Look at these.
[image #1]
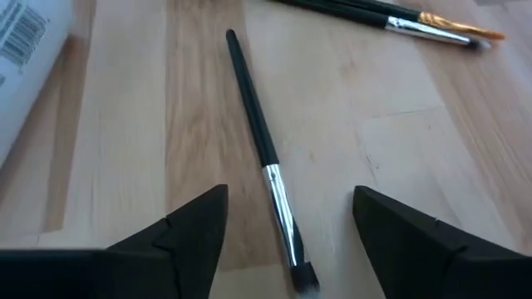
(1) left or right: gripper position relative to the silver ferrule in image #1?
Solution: left
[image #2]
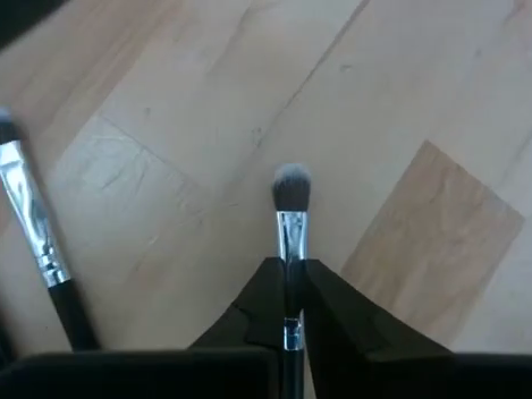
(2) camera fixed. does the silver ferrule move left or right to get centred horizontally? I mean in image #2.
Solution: right
